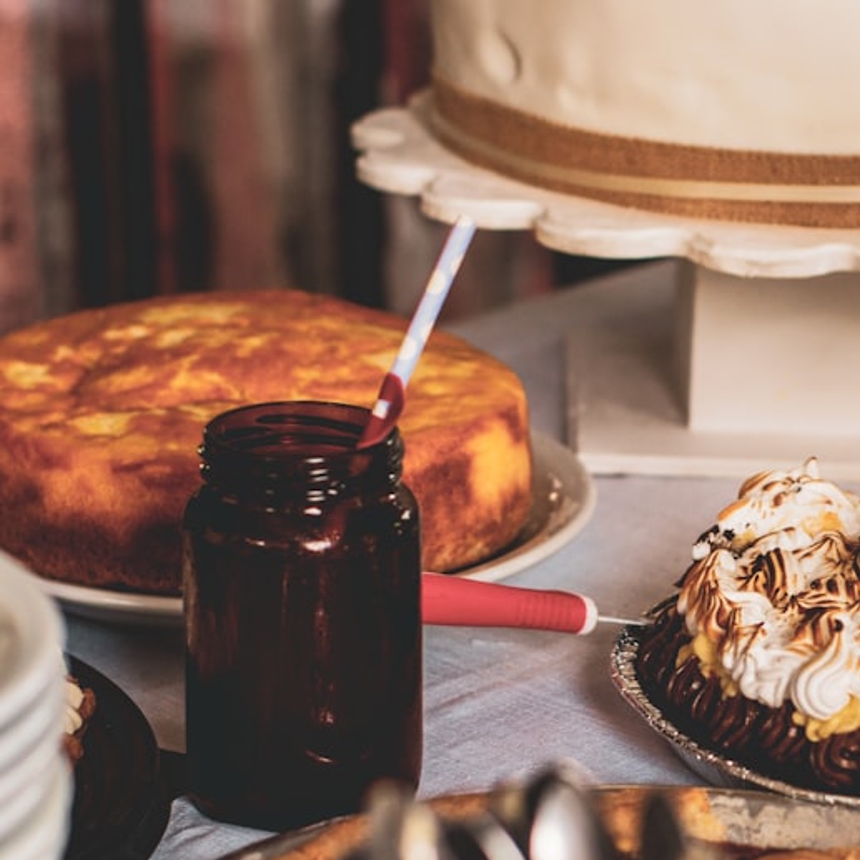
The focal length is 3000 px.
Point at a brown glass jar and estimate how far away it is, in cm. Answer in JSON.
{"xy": [298, 617], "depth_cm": 91.9}
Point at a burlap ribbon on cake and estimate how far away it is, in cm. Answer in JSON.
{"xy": [790, 173], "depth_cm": 118.5}
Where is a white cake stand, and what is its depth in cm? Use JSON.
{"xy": [785, 323], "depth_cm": 125.4}
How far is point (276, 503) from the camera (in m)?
0.91
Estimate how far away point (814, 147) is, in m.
1.18
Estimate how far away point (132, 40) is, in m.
1.73
